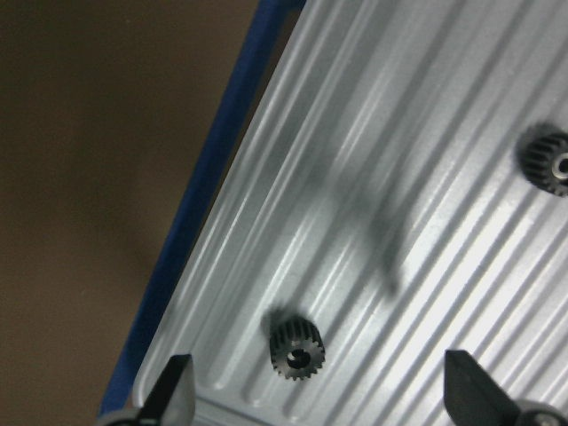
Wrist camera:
- sideways + vertical offset from gripper axis to the small black toothed bearing gear @ [545, 155]
A. left: 7.8 cm, then up: 7.9 cm B. right: 7.8 cm, then up: 7.9 cm C. left: 7.8 cm, then down: 7.9 cm D. right: 7.8 cm, then down: 7.9 cm
- B. right: 7.8 cm, then up: 7.9 cm
